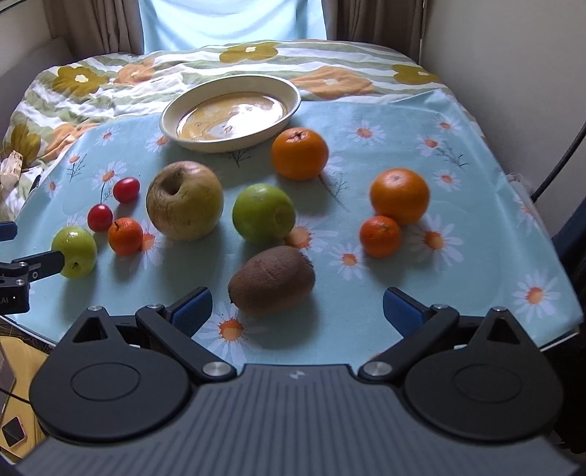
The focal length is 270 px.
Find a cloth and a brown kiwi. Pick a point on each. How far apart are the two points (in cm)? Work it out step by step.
Cloth: pixel (421, 147), depth ≈ 33.5 cm
Brown kiwi: pixel (272, 280), depth ≈ 18.8 cm
Offset in the image plane ≈ 23.8 cm
Depth offset = 33.5 - 18.8 = 14.7 cm
Total distance = √(offset in the image plane² + depth offset²) = √(23.8² + 14.7²) = 28.0 cm
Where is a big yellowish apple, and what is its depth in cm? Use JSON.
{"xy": [185, 200], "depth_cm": 20.7}
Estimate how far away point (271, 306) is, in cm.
18.9
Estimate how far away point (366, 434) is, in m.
0.037
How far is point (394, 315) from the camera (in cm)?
11.8
